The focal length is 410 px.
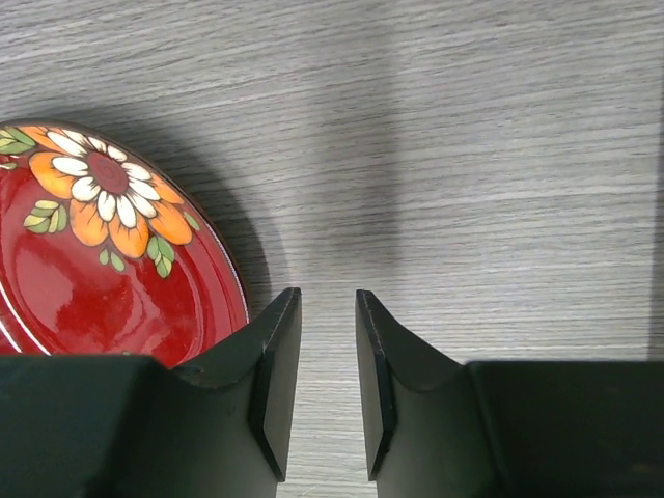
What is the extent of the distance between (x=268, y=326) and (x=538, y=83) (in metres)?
0.113

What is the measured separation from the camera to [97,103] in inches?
6.33

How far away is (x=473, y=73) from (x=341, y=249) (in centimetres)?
7.9

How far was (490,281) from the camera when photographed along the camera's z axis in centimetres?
15.7

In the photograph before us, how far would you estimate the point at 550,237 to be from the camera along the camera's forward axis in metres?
0.146

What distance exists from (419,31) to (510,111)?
40 millimetres

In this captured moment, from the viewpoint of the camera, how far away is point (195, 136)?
158 mm

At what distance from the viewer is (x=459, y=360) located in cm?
17.3

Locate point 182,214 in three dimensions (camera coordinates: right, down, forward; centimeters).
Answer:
(-5.9, -1.3, 15.7)

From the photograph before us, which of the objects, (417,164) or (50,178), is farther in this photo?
(50,178)

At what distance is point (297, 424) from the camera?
20.6 cm

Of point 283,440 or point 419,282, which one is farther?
point 419,282

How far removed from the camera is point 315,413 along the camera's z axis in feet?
0.657

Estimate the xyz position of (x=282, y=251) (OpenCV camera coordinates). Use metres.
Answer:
(-0.021, 0.001, 0.170)

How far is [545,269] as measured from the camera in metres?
0.151

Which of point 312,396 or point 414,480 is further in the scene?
point 312,396

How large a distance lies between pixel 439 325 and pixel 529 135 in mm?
80

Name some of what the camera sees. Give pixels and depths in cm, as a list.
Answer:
- red floral round plate (98, 275): 18.3 cm
